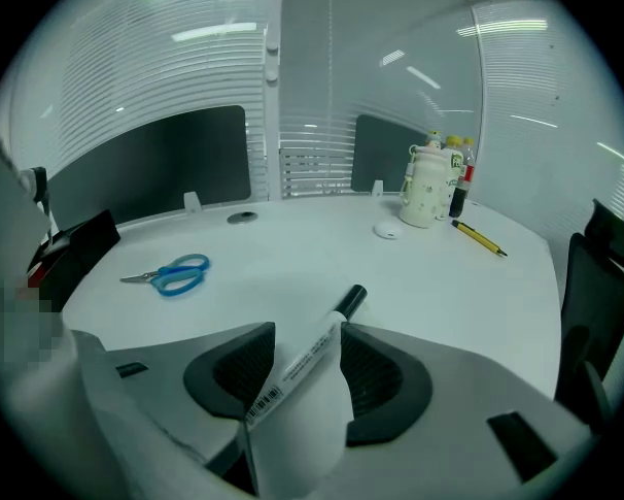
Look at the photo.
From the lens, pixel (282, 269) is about 18 cm away.
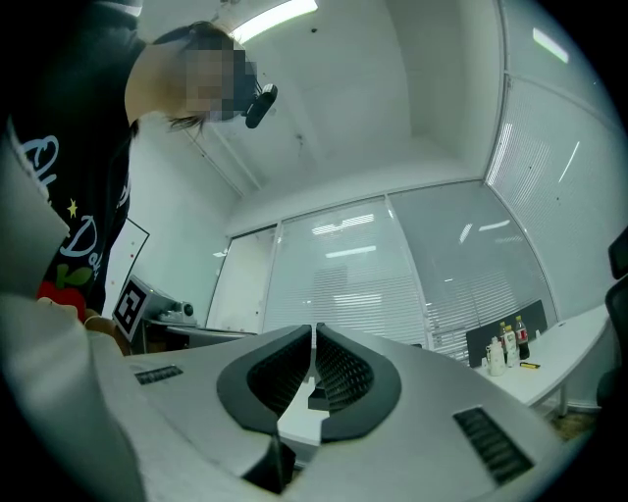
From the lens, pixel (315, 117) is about 174 cm away.
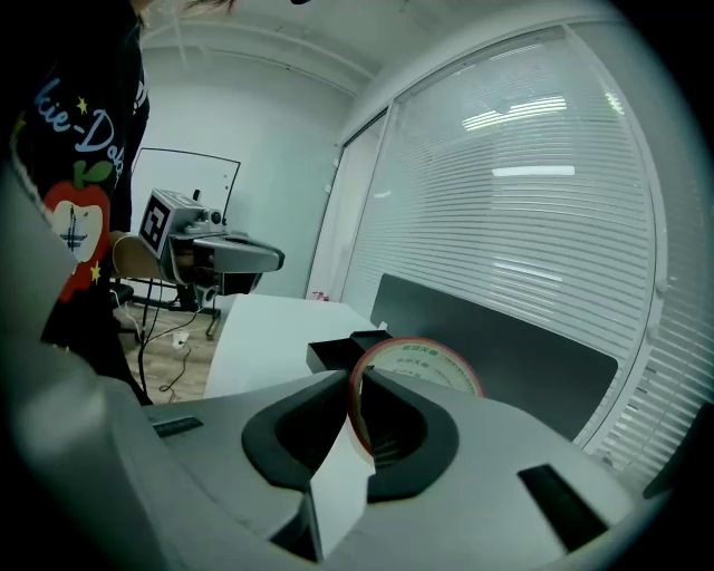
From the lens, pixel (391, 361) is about 13 cm away.
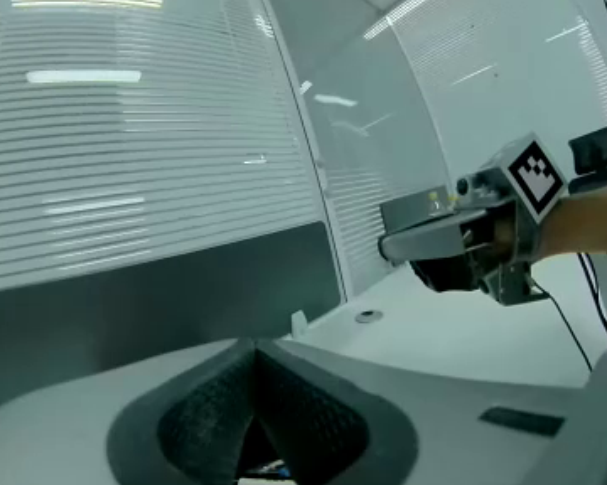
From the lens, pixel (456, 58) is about 127 cm away.
